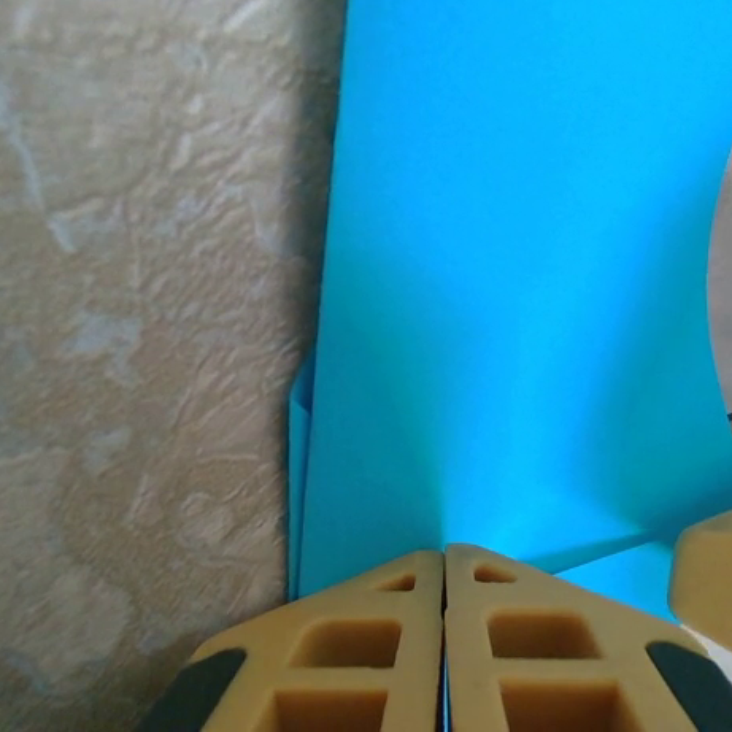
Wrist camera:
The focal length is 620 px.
end effector line-up move for the folded teal paper @ (521, 288)	right 1.2 centimetres, up 4.0 centimetres
gripper advance to level with the folded teal paper @ (521, 288)	1.7 centimetres
